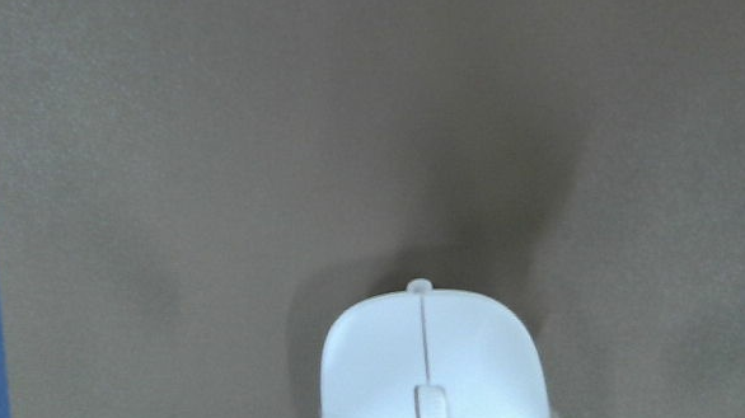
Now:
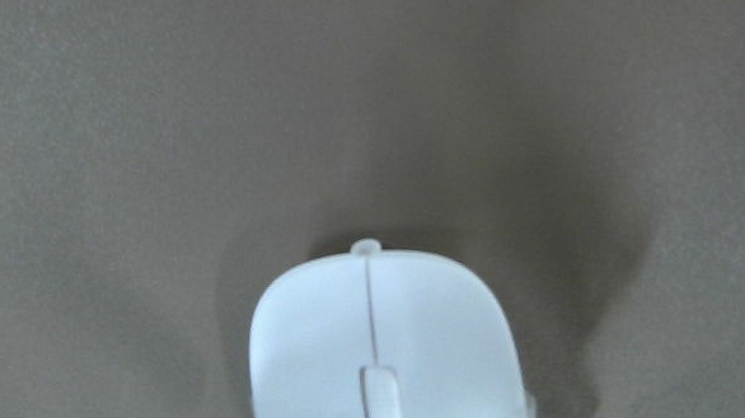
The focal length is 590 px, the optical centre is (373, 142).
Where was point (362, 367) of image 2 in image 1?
[417, 386]
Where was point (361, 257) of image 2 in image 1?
[416, 294]
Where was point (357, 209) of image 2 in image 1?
[404, 257]
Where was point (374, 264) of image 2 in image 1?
[428, 301]
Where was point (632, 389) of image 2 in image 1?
[640, 403]
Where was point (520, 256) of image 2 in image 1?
[541, 292]
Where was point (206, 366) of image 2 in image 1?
[274, 394]
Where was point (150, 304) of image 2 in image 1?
[227, 342]
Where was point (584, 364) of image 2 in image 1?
[598, 382]
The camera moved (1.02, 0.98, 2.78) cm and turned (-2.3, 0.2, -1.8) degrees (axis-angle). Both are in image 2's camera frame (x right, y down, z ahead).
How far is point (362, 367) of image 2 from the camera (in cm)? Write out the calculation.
Match in image 1: (417, 386)
Lens distortion: small
Corrected for the turn = (417, 386) rotated by (2.3, -0.2, 1.8) degrees = (407, 360)
Parallax in x = 407 - 362 = 45 px
Pixels from centre = 407 - 373 = 34 px
Depth = (focal length * move right - pixels from centre * move ahead) / parallax = (590 * 1.02 - 34 * 2.78) / 45 = (601.8 - 94.52) / 45 = 507.28 / 45 = 11.3 cm
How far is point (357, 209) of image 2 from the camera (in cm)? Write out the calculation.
Match in image 1: (404, 257)
Lens distortion: small
Corrected for the turn = (404, 257) rotated by (2.3, -0.2, 1.8) degrees = (398, 233)
Parallax in x = 398 - 357 = 41 px
Pixels from centre = 398 - 373 = 25 px
Depth = (focal length * move right - pixels from centre * move ahead) / parallax = (590 * 1.02 - 25 * 2.78) / 41 = (601.8 - 69.5) / 41 = 532.3 / 41 = 13.0 cm
